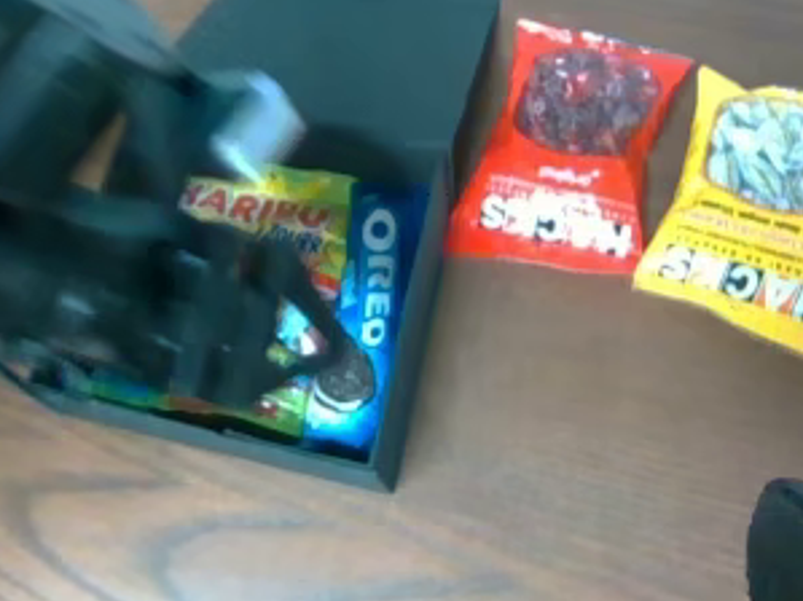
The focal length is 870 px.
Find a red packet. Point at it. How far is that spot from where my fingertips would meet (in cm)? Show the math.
Where the fingertips would meet: at (309, 551), depth ≈ 9.5 cm
Red packet: at (549, 207), depth ≈ 51.7 cm
Ahead = object depth − fingertip depth = 51.7 − 9.5 = 42.2 cm
Right of the fingertips ≈ 14.1 cm
Down from the fingertips ≈ -4.9 cm
Straight-line distance = √(ahead² + right² + down²) = √(42.2² + 14.1² + (-4.9)²) = 44.8 cm
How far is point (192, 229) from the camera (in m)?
0.324
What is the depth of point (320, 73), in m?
0.545
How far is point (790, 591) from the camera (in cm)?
8.5
